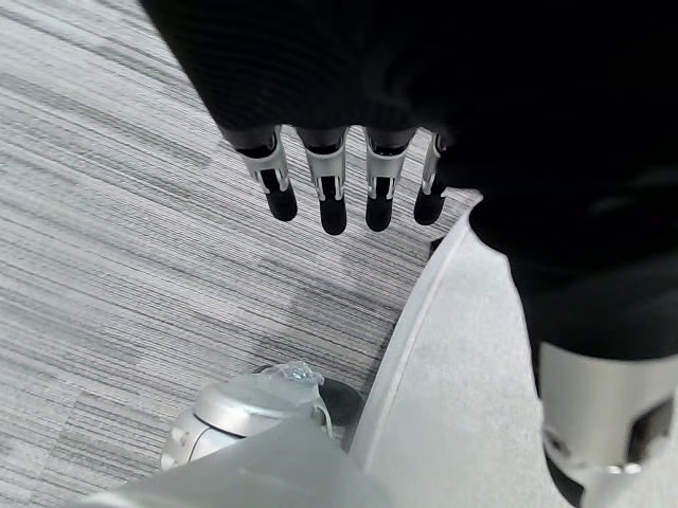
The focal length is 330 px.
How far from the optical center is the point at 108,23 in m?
0.580

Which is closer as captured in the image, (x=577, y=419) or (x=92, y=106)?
(x=577, y=419)

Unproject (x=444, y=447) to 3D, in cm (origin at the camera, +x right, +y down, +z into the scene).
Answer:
(5.2, 9.2, 17.6)

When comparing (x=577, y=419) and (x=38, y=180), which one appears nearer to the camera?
(x=577, y=419)

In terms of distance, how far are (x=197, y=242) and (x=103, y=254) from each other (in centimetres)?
14.6

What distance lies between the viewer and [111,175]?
0.553 metres

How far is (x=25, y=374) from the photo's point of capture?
507 millimetres

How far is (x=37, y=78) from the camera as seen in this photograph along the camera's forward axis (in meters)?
0.556

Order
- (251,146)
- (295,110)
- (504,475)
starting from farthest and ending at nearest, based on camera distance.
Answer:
(504,475) > (251,146) > (295,110)

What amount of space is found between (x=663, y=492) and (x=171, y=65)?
771mm

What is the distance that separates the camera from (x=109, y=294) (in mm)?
532

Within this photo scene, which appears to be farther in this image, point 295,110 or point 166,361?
point 166,361

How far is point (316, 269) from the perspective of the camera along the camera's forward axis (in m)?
0.576

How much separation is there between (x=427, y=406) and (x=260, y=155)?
16.2 centimetres

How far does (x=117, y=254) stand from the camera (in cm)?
54.1

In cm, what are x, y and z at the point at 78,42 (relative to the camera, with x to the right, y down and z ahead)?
(-46.4, -40.0, 57.1)

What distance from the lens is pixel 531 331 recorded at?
7.0 centimetres

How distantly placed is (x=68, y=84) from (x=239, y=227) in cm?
37.8

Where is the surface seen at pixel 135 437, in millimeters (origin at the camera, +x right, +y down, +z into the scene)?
(-329, 257, 518)

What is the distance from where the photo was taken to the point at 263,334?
21.82 inches

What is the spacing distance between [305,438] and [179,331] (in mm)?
435

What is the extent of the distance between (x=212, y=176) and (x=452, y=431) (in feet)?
1.790

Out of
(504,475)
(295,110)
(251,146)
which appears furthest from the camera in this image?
(504,475)
